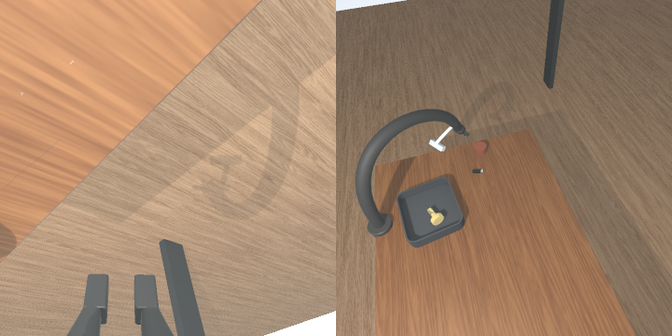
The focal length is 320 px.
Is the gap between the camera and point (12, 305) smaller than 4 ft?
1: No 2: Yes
1
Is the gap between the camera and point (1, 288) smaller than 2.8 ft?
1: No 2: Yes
1
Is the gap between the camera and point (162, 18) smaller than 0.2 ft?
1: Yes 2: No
2
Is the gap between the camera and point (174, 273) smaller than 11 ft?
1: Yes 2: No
1
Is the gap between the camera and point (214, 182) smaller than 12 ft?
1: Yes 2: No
1
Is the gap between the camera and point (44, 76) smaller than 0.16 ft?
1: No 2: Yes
1
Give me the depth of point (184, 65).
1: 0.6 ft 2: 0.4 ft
2
